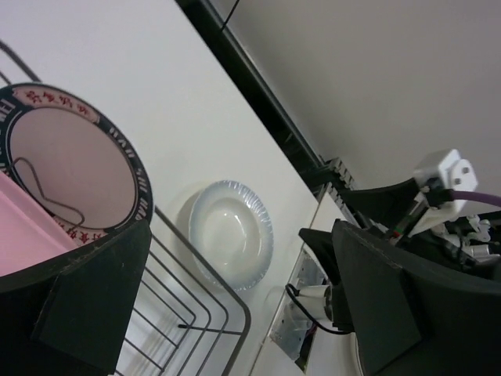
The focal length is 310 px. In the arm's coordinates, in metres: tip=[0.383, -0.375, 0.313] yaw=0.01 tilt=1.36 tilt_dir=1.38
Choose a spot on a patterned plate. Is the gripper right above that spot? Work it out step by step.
Patterned plate: pixel (66, 160)
Going straight down, the gripper lands at: (70, 282)
Gap right in the image ≈ -0.049 m
Gap up in the image ≈ 0.098 m
Image right, in the arm's axes = (cos(yaw), sin(yaw)) = (cos(0.01), sin(0.01)) = (1.000, 0.010)
Image up, in the arm's axes = (-sin(yaw), cos(yaw)) = (-0.010, 1.000)
Move = gap right * image right + gap up * image up = -0.049 * (1.000, 0.010) + 0.098 * (-0.010, 1.000) = (-0.050, 0.098) m
Target = tip + move = (0.383, -0.375) + (-0.050, 0.098) = (0.333, -0.277) m
Length of the move = sqrt((-0.050)^2 + 0.098^2) = 0.110 m
Lined up (within 0.02 m)? 0.110 >= 0.02, so no
